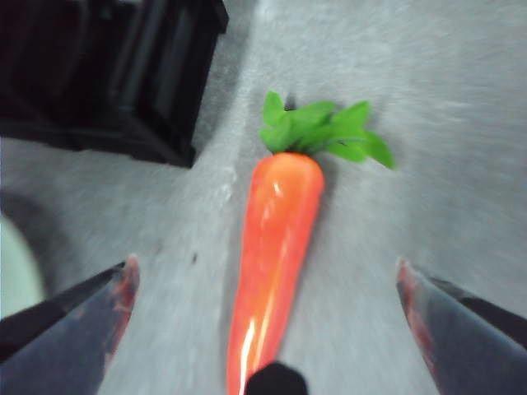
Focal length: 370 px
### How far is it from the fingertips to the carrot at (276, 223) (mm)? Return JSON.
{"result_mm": 64}

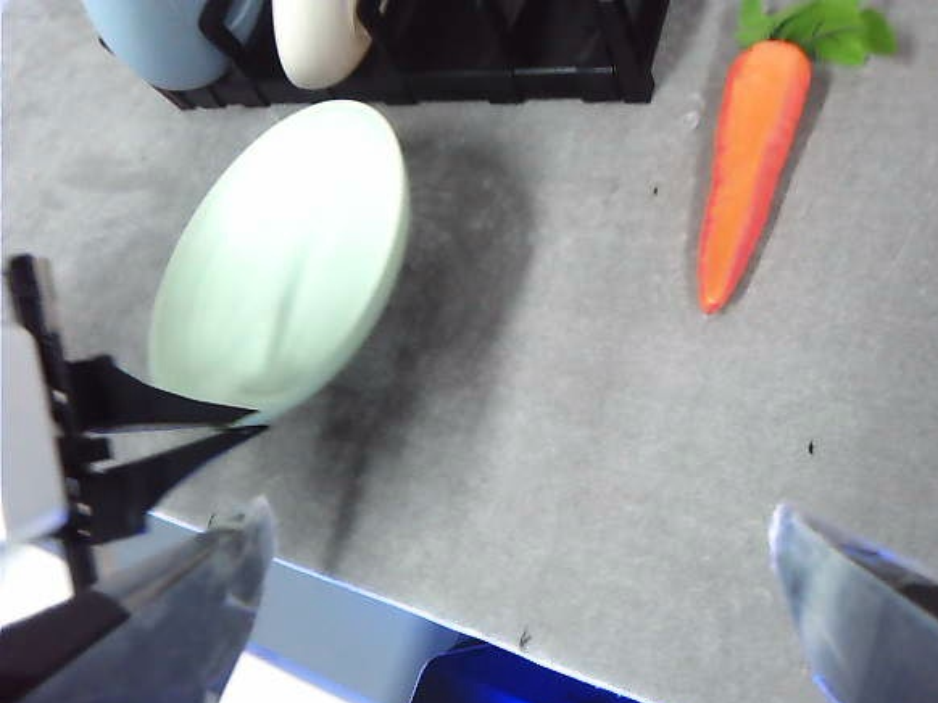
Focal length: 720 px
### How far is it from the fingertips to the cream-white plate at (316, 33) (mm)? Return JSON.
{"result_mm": 366}

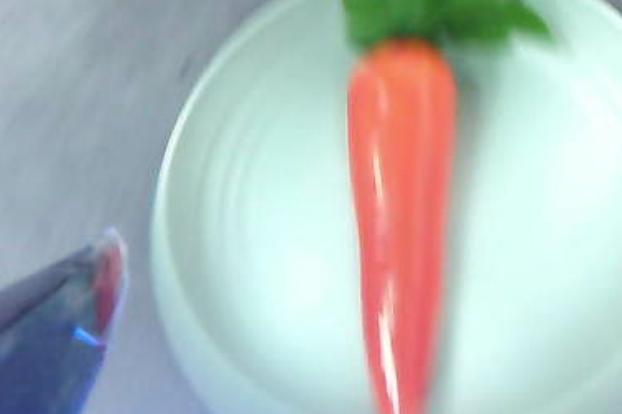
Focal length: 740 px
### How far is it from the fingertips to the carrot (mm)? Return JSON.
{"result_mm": 130}

